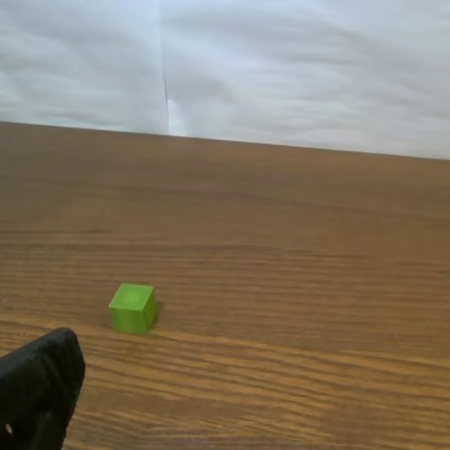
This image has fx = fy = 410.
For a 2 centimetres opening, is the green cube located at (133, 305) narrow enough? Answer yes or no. no
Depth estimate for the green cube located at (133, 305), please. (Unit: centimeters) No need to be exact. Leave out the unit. 31
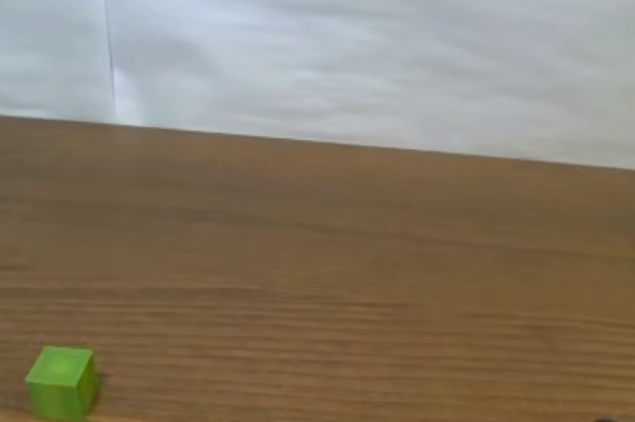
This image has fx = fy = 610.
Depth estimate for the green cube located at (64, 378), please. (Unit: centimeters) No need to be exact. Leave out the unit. 31
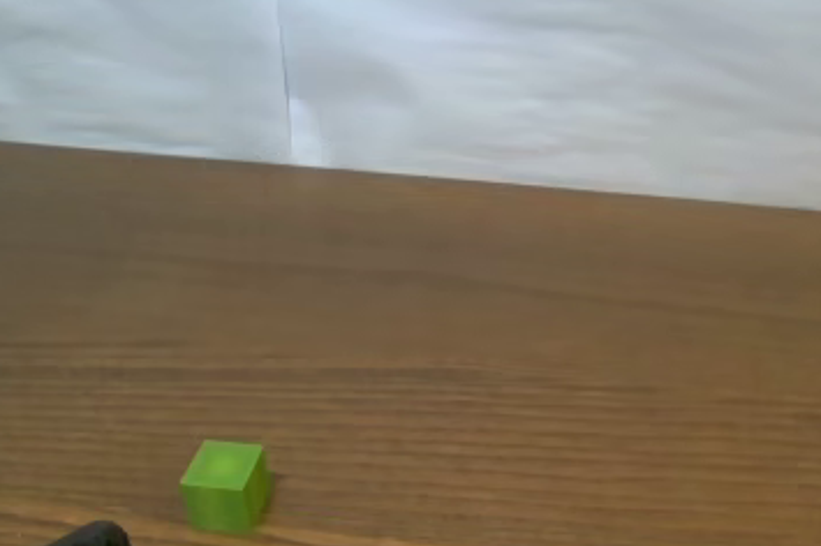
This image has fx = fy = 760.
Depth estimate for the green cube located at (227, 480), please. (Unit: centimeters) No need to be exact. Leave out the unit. 31
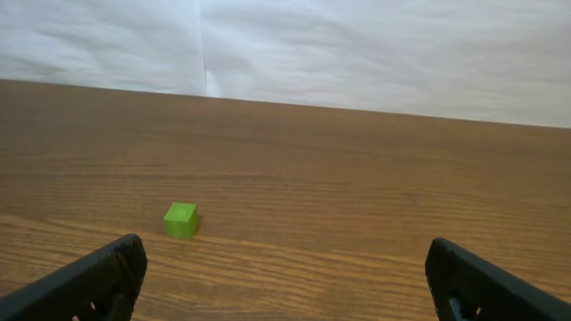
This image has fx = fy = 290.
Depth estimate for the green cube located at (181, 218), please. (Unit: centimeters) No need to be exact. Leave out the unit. 31
